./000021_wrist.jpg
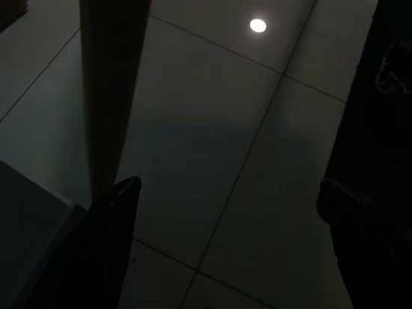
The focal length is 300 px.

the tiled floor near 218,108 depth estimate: 84.2 cm
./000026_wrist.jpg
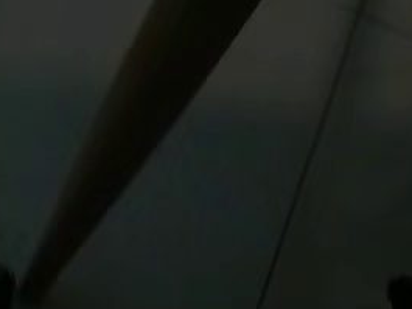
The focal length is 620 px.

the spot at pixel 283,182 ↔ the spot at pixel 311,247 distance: 9.4 cm
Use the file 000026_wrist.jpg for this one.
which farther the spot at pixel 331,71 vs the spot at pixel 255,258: The spot at pixel 331,71
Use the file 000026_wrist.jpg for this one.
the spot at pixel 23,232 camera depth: 71.0 cm
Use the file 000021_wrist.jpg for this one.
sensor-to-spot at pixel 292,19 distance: 98.5 cm
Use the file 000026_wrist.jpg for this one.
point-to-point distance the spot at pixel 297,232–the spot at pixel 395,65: 32.3 cm
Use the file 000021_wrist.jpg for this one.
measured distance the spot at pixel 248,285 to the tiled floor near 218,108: 46.0 cm
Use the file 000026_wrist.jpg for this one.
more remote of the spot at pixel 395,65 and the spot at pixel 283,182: The spot at pixel 395,65
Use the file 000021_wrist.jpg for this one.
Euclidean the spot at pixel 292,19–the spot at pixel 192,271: 84.1 cm
